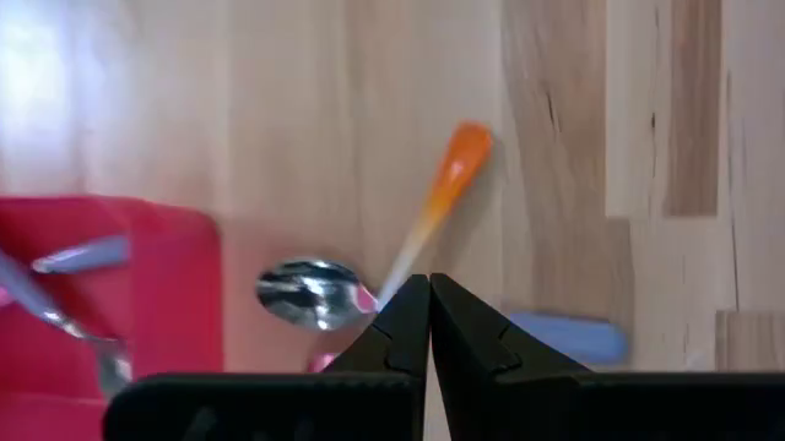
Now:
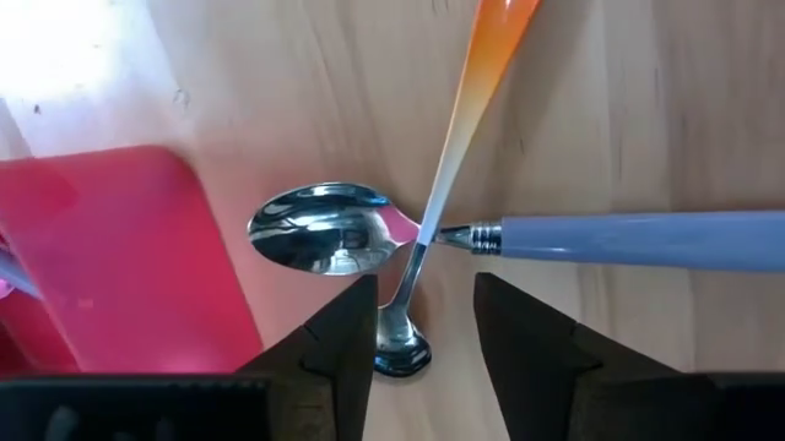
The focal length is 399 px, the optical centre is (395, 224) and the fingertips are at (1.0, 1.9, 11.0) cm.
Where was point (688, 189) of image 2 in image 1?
[543, 297]
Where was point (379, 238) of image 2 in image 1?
[349, 303]
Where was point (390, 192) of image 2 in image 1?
[362, 275]
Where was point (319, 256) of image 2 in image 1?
[305, 310]
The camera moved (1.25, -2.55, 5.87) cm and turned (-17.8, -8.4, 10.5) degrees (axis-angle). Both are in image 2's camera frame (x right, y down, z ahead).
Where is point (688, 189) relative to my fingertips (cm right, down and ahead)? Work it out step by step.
Match in image 1: (543, 297)
Lens distortion: small
With the camera's turn undone = (543, 297) rotated by (17.8, 8.4, -10.5) degrees = (615, 137)
Parallax in x = 615 − 688 = -73 px
Pixels from centre = 615 − 395 = 220 px
Depth = (focal length × move right − pixels from centre × move ahead) ÷ parallax = (399 × 1.25 − 220 × 5.87) ÷ (-73) = (498.75 − 1291.4) ÷ (-73) = -792.65 ÷ (-73) = 10.9 cm
Right of the camera ≈ 8.2 cm
Down from the camera ≈ -1.0 cm
Offset = (right, down, depth) − fingertips = (8.2, -1.0, 10.9) − (1.0, 1.9, 11.0) = (7.2, -2.9, -0.1) cm
Between the fingers? no
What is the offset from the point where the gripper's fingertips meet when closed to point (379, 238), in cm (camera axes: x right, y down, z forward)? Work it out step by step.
Match in image 1: (349, 303)
Lens distortion: small
With the camera's turn undone = (349, 303) rotated by (17.8, 8.4, -10.5) degrees = (412, 180)
Parallax in y = 180 − 238 = -58 px
Pixels from centre = 180 − 224 = -44 px
Depth = (focal length × move down − pixels from centre × move ahead) ÷ parallax = (399 × (-2.55) − (-44) × 5.87) ÷ (-58) = (-1017.45 − (-258.28)) ÷ (-58) = -759.17 ÷ (-58) = 13.1 cm
Right of the camera = (x − centre x) × depth ÷ focal length = (379 − 395) × 13.1 ÷ 399 = -0.5 cm
Down from the camera = (y − centre y) × depth ÷ focal length = (238 − 224) × 13.1 ÷ 399 = 0.5 cm
Offset = (right, down, depth) − fingertips = (-0.5, 0.5, 13.1) − (1.0, 1.9, 11.0) = (-1.5, -1.4, 2.1) cm
Between the fingers? no
